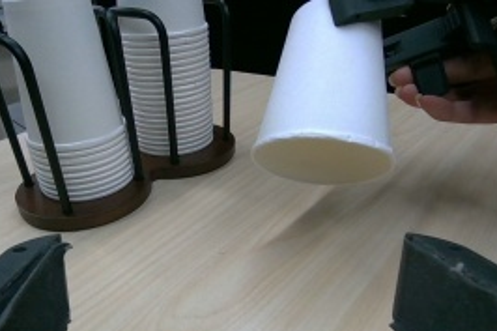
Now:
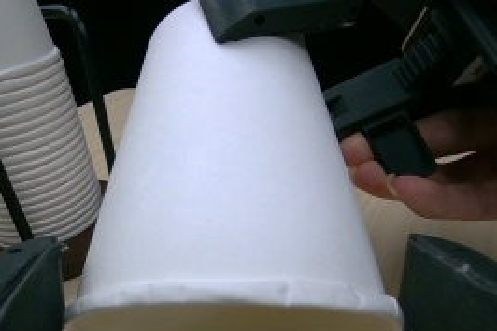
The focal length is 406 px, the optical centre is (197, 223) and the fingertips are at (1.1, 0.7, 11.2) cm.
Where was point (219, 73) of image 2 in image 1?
[334, 43]
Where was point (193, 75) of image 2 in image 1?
[321, 43]
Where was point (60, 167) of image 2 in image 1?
[199, 100]
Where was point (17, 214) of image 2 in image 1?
[172, 128]
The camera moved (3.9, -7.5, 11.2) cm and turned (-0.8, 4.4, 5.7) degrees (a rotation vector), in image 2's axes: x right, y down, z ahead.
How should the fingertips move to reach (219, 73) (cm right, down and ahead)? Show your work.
In image 1: (334, 43)
Lens distortion: small
Without the rotation = (334, 43) rotated by (0.8, -4.4, -5.7) degrees = (283, 29)
Parallax in x = 283 - 219 = 64 px
Pixels from centre = 283 - 197 = 86 px
Depth = (focal length × move right - pixels from centre × move ahead) / parallax = (406 × 3.9 - 86 × 11.2) / 64 = (1583.4 - 963.2) / 64 = 620.2 / 64 = 9.7 cm
Right of the camera = (x - centre x) × depth / focal length = (219 - 197) × 9.7 / 406 = 0.5 cm
Down from the camera = (y - centre y) × depth / focal length = (73 - 223) × 9.7 / 406 = -3.6 cm
Offset = (right, down, depth) - fingertips = (0.5, -3.6, 9.7) - (1.1, 0.7, 11.2) = (-0.6, -4.3, -1.5) cm
Between the fingers? no
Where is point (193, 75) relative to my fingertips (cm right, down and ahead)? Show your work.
In image 1: (321, 43)
Lens distortion: small
Without the rotation = (321, 43) rotated by (0.8, -4.4, -5.7) degrees = (270, 30)
Parallax in x = 270 - 193 = 77 px
Pixels from centre = 270 - 197 = 73 px
Depth = (focal length × move right - pixels from centre × move ahead) / parallax = (406 × 3.9 - 73 × 11.2) / 77 = (1583.4 - 817.6) / 77 = 765.8 / 77 = 9.9 cm
Right of the camera = (x - centre x) × depth / focal length = (193 - 197) × 9.9 / 406 = -0.1 cm
Down from the camera = (y - centre y) × depth / focal length = (75 - 223) × 9.9 / 406 = -3.6 cm
Offset = (right, down, depth) - fingertips = (-0.1, -3.6, 9.9) - (1.1, 0.7, 11.2) = (-1.2, -4.3, -1.3) cm
Between the fingers? no
